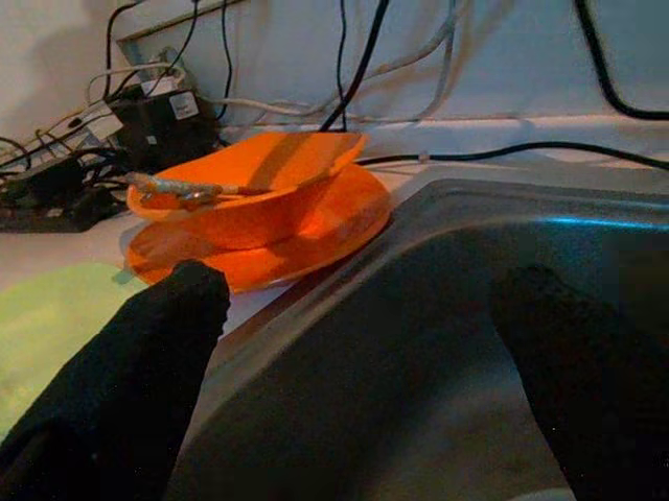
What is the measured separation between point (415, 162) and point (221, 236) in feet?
0.724

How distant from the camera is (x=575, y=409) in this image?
2.94 inches

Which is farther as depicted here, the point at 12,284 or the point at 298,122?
the point at 298,122

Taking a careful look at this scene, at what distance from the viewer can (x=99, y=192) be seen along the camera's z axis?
507 mm

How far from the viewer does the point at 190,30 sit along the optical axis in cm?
60.7

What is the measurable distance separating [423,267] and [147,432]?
259mm

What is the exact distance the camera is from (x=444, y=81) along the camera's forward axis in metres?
0.393

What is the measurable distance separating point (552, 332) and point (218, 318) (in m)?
0.071

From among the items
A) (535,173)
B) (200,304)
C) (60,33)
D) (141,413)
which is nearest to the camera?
(141,413)

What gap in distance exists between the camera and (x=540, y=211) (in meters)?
0.300

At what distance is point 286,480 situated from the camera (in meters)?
0.233

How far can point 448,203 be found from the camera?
341 millimetres

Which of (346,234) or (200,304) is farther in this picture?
(346,234)

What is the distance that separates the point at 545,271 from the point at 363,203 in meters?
0.264

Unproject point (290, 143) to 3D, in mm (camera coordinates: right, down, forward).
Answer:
(-40, -104, 404)

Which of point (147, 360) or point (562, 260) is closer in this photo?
point (147, 360)

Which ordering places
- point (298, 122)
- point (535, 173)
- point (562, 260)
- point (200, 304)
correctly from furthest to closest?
point (298, 122) → point (535, 173) → point (562, 260) → point (200, 304)

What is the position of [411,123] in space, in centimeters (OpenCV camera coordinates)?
(8.6, -13.6, 44.1)

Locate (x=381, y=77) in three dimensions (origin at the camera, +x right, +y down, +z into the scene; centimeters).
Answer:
(5.2, -18.0, 42.8)

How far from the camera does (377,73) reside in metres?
0.416

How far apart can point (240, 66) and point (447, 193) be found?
36.7cm

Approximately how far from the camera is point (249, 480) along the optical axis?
0.211 meters

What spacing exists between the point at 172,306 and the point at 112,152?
577mm
